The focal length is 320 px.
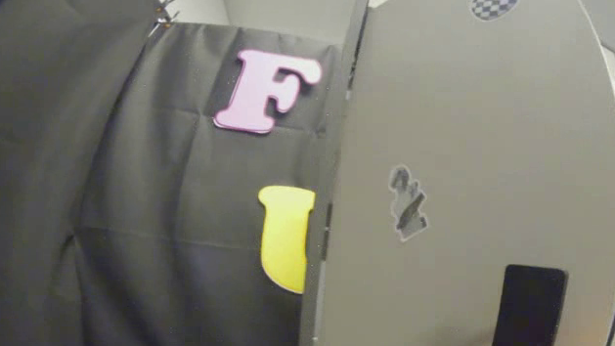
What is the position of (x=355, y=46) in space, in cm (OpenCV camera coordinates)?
(5.2, -18.3, 36.4)

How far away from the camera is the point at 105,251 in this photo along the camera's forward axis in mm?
675

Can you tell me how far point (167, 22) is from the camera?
975mm

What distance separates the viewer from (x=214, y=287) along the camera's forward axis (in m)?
0.763

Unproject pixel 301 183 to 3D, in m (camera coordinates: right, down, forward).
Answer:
(-0.018, 0.034, 0.936)

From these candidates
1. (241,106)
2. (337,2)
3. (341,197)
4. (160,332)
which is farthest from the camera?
(337,2)

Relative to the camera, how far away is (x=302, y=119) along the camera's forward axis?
100.4cm

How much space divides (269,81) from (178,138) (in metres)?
0.362

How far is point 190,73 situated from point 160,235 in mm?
574

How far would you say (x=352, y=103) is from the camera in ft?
1.106

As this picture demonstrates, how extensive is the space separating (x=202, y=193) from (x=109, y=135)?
1.174 ft

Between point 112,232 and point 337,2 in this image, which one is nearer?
point 112,232

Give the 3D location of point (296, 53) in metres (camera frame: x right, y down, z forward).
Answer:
(-0.058, -0.499, 1.077)

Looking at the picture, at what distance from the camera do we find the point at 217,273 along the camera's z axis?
78.0 cm

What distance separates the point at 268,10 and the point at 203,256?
244.1cm

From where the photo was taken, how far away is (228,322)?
0.737 meters

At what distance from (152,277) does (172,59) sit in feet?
2.510

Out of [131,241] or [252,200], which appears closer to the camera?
[131,241]

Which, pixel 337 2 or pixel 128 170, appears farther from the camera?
pixel 337 2

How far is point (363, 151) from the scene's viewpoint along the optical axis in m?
0.295

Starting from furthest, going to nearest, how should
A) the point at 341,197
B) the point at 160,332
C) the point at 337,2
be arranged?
1. the point at 337,2
2. the point at 160,332
3. the point at 341,197

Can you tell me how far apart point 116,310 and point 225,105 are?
73.7 cm

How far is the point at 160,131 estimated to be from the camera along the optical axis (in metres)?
0.849
